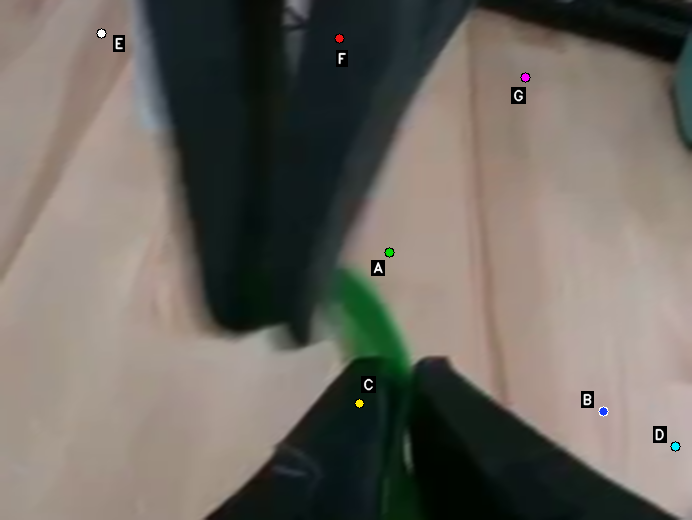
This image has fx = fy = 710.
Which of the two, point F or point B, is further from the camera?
point B

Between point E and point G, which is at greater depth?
point G

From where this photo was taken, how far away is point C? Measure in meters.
about 0.09 m

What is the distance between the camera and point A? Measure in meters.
about 0.31 m

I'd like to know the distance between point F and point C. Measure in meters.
about 0.04 m

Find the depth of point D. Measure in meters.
about 0.27 m

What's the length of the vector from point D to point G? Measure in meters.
about 0.26 m

